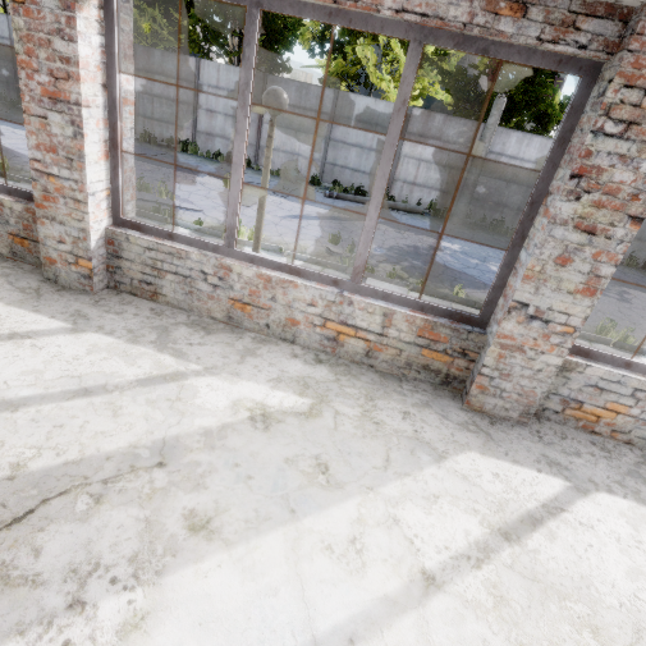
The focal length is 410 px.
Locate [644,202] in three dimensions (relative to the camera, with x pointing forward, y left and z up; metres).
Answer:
(2.82, -2.25, 0.85)

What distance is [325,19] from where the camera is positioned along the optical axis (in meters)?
3.01

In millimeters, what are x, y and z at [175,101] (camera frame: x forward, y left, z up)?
(17717, 6475, 9783)

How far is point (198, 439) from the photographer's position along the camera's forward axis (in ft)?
9.75

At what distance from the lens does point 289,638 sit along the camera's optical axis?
2050 mm

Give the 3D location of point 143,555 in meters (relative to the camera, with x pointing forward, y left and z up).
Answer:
(2.24, 0.95, -1.23)

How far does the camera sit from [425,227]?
1482cm

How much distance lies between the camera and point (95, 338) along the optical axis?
3714 mm

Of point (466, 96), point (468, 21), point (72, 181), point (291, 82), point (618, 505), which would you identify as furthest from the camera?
point (466, 96)

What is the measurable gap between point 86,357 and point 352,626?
111 inches

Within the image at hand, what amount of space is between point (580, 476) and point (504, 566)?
1313 millimetres

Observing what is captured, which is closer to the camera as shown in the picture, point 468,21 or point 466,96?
point 468,21

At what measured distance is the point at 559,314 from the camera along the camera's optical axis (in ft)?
10.8

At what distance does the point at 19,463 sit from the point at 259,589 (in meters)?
1.64

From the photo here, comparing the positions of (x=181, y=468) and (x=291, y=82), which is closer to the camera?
(x=181, y=468)

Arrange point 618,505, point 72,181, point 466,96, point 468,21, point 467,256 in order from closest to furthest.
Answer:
point 468,21, point 618,505, point 72,181, point 467,256, point 466,96

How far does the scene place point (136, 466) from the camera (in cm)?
269

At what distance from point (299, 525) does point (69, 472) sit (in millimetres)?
1447

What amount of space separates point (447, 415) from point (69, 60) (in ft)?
14.4

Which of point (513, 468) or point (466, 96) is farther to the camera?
point (466, 96)

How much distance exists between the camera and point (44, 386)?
3.11 m

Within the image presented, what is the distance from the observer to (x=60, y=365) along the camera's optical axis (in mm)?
3337

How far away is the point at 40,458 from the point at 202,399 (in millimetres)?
1097
